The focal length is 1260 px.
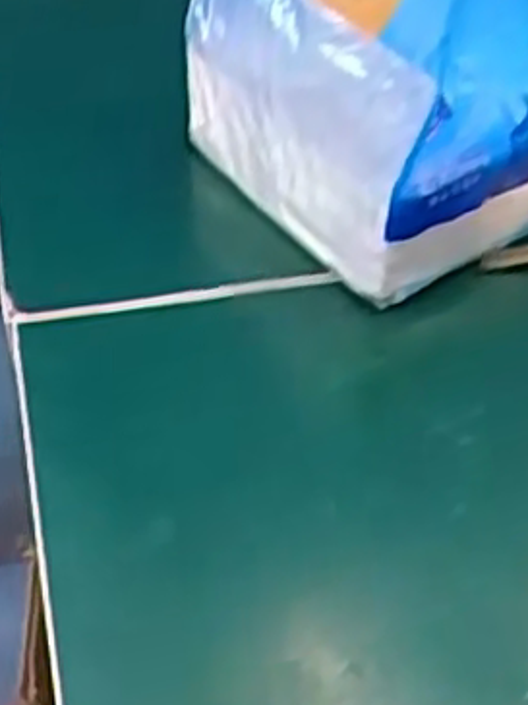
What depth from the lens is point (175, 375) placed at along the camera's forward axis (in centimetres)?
34.3

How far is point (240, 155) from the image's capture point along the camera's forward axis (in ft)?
1.229

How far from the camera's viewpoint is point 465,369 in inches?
13.52

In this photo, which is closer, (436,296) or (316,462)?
(316,462)

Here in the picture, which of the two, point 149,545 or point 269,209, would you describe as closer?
point 149,545

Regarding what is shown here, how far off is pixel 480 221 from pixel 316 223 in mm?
45

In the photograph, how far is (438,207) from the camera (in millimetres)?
334

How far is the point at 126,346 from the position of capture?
1.146 ft

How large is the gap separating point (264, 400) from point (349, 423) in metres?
0.024

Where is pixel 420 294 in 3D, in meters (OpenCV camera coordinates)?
(0.044, -0.016, 0.359)

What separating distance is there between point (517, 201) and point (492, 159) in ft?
0.074

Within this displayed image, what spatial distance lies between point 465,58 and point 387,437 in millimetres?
103

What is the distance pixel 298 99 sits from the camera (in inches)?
13.41

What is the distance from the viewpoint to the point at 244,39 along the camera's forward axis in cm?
35.1

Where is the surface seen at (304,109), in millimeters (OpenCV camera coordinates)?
(11, -65, 340)

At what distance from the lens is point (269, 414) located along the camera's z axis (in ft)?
1.105

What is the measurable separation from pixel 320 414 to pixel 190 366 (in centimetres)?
3.8

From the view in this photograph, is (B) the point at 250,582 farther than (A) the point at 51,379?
No

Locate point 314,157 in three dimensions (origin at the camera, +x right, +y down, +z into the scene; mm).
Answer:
(13, -52, 344)

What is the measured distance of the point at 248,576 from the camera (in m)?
0.308
